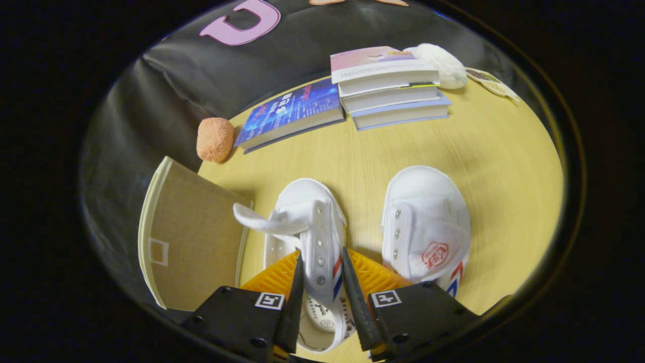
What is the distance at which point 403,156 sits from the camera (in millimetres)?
205

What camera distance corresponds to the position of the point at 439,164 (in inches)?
7.02

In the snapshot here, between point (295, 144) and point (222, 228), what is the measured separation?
0.717 feet

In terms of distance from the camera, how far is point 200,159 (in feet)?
2.004

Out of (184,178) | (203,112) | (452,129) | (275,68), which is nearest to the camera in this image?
(184,178)

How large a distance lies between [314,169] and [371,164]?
90 mm

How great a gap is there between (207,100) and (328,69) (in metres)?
0.566

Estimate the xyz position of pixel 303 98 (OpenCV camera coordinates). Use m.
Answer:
(-0.052, -0.228, 0.314)

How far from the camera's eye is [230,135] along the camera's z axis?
15.77 inches

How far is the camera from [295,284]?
86 mm

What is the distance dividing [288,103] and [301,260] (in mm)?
366

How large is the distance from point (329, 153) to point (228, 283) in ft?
1.036

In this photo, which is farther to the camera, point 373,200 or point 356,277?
point 373,200

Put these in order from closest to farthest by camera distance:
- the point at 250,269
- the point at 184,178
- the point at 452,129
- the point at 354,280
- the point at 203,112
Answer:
the point at 354,280 < the point at 184,178 < the point at 452,129 < the point at 250,269 < the point at 203,112

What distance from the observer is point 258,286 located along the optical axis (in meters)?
0.077

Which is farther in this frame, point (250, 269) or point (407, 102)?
point (250, 269)

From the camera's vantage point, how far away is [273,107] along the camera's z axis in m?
0.354

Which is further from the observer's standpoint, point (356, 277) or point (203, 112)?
point (203, 112)

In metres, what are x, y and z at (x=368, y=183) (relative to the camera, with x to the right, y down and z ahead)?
(0.055, -0.007, 0.212)

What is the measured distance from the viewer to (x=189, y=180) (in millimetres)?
167

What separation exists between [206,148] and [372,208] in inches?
17.26

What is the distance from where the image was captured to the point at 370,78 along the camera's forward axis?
177 mm

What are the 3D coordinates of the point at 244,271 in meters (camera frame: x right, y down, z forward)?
(-0.146, 0.171, 0.230)
